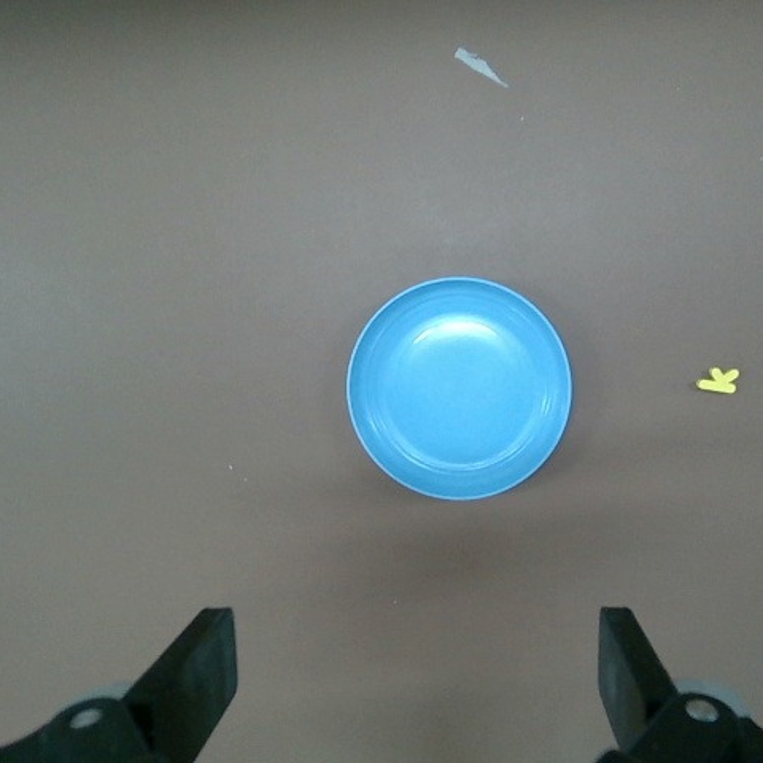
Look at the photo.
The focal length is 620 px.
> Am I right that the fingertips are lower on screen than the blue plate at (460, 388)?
yes
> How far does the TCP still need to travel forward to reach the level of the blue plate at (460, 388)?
39.8 cm
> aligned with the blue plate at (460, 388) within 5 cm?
yes
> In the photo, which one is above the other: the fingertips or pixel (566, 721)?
the fingertips
